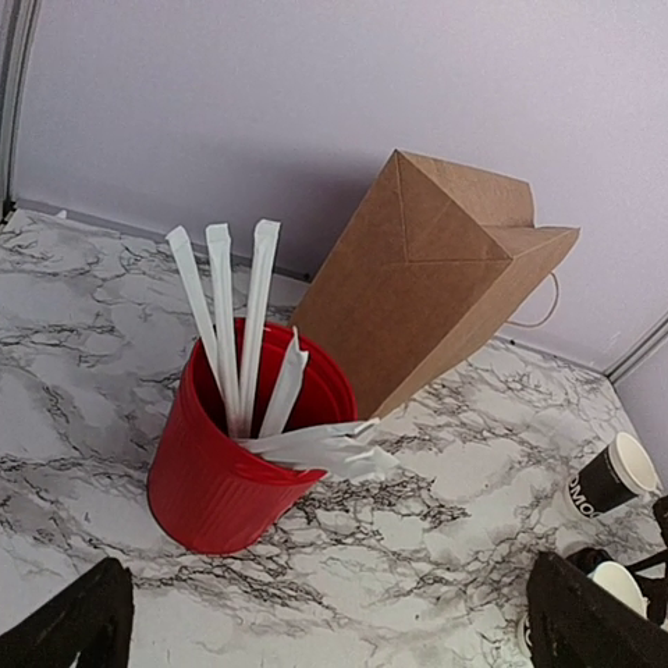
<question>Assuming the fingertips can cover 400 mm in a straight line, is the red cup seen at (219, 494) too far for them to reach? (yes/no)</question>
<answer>no</answer>
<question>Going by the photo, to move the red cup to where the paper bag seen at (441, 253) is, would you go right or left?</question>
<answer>right</answer>
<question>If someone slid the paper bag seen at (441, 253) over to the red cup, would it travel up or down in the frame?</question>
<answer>down</answer>
